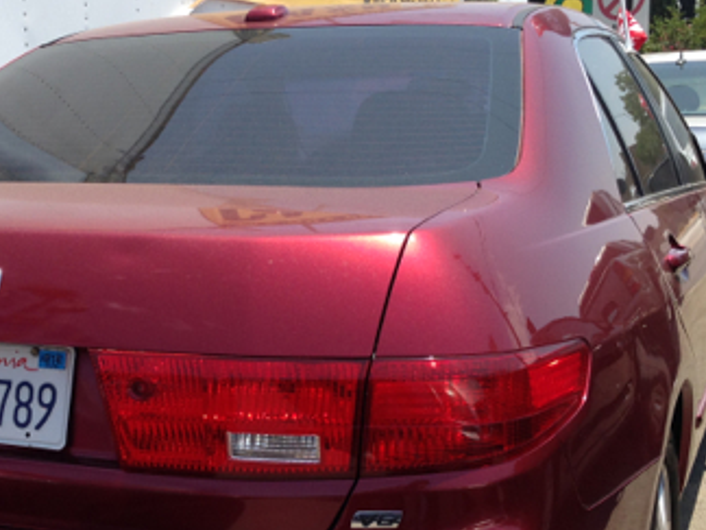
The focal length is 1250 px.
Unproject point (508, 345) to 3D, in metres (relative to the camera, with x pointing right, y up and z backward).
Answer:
(0.23, -0.12, -1.87)

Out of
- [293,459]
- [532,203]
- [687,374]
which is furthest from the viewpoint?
[687,374]

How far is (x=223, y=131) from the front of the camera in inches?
99.1

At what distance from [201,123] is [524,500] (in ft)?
3.60

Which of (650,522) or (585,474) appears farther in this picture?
(650,522)

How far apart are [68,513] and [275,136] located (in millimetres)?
909

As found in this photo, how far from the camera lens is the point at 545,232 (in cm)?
213

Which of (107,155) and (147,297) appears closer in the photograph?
(147,297)

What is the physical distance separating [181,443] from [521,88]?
43.7 inches

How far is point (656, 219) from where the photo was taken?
293 centimetres

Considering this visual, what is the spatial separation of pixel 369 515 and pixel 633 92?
2.01 m

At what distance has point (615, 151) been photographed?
2819mm

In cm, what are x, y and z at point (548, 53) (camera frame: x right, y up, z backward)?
(41, 45, -276)

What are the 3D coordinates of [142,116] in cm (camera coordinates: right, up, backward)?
(-44, 31, -263)

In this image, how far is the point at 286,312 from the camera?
183 centimetres

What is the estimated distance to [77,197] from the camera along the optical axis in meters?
2.21

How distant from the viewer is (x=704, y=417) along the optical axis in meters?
3.67

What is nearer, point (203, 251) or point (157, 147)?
point (203, 251)

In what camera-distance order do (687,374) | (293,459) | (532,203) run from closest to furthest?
(293,459)
(532,203)
(687,374)

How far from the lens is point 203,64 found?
281 centimetres

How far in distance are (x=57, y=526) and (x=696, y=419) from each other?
1893 mm

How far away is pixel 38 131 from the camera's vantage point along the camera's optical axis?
2664mm

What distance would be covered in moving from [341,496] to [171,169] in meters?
0.84
